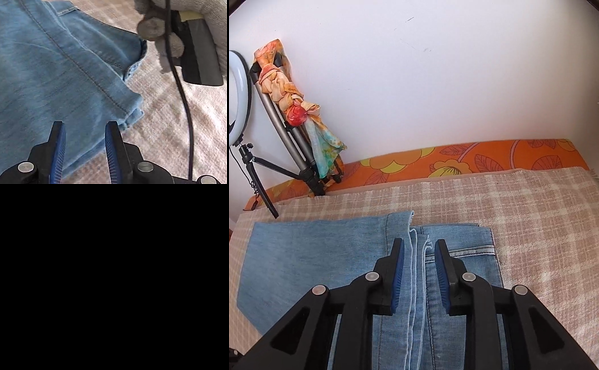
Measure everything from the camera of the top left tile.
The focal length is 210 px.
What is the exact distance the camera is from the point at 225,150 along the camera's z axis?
0.298 metres

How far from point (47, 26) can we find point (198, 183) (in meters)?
0.249

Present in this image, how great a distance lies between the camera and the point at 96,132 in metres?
0.207

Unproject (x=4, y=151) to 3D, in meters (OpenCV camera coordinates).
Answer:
(-0.093, 0.054, 0.161)

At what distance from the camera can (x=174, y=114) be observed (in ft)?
0.981

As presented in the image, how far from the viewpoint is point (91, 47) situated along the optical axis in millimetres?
271

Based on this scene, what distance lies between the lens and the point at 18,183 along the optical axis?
6.7 cm

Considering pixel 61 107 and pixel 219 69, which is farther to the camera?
pixel 61 107

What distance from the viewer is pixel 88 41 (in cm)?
27.6

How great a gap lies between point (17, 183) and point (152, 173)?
51 millimetres

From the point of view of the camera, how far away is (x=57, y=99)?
0.682ft

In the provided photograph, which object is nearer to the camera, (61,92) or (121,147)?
(121,147)

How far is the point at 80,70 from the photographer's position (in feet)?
0.774

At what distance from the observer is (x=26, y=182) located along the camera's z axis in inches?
2.78

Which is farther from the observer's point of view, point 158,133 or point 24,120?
point 158,133

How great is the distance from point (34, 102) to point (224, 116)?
32.1 centimetres

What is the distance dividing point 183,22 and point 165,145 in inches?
6.45

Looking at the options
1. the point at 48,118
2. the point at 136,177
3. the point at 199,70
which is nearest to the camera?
the point at 136,177

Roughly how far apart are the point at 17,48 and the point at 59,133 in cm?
16.3

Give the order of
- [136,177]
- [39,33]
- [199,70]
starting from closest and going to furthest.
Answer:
1. [136,177]
2. [199,70]
3. [39,33]

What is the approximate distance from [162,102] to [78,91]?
0.138 metres

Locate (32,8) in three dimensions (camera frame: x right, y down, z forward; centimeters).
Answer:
(-11.3, -11.7, 26.2)

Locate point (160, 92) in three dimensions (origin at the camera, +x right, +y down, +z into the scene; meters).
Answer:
(0.072, 0.002, 0.313)
